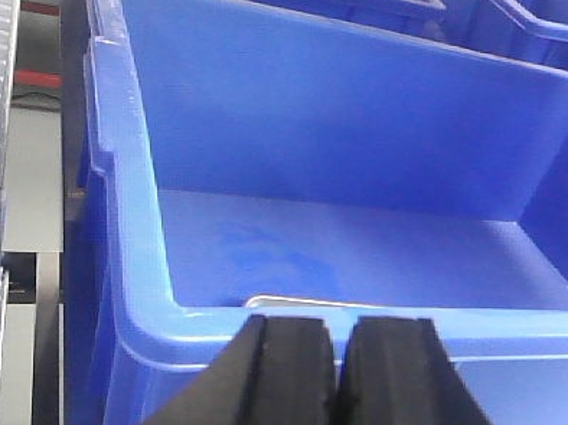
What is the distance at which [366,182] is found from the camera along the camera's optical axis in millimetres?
658

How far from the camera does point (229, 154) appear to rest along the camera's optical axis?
60.0cm

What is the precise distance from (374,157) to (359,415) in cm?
56.2

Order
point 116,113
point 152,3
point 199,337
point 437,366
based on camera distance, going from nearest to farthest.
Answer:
point 437,366 → point 199,337 → point 116,113 → point 152,3

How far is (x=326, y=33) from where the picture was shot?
55.9 centimetres

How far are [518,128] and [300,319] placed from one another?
596 mm

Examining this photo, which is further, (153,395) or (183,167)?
(183,167)

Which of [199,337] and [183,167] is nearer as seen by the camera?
[199,337]

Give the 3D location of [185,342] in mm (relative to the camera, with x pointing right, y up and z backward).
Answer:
(-33, -44, -243)

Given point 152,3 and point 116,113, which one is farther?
point 152,3

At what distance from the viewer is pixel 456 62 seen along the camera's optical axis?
1.990 feet

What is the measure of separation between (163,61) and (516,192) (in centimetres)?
37.5

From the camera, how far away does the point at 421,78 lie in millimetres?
607

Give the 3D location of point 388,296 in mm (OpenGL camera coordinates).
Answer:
(83, -67, -563)

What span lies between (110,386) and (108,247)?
55 mm

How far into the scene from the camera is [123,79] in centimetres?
38.3

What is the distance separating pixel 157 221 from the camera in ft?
0.959

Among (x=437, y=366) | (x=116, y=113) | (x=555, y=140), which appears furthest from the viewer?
(x=555, y=140)

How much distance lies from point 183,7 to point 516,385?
34.9 cm

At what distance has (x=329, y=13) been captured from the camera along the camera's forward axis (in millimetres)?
661

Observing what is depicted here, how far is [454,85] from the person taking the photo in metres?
0.620

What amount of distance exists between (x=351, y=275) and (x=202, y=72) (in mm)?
199

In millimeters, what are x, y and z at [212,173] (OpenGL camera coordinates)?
(-60, 33, -606)
